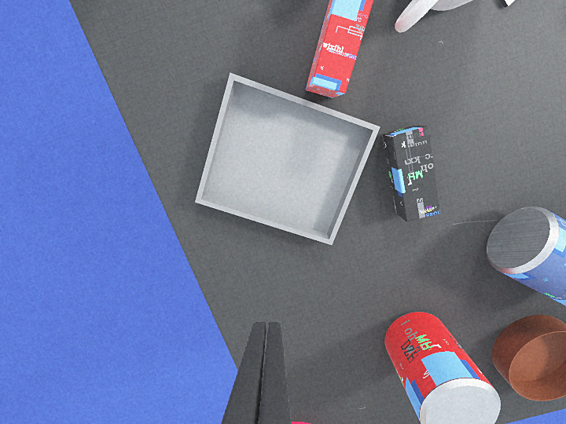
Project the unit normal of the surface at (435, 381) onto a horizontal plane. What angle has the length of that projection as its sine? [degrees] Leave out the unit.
89
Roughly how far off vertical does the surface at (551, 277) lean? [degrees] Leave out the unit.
63
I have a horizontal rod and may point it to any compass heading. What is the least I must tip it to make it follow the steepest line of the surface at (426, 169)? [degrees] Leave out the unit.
0
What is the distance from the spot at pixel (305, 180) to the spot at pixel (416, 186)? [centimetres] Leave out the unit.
11
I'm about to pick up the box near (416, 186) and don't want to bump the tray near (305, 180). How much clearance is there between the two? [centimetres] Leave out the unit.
1
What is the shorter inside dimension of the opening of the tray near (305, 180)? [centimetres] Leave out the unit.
12
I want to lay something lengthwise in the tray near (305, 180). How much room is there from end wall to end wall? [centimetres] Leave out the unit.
14
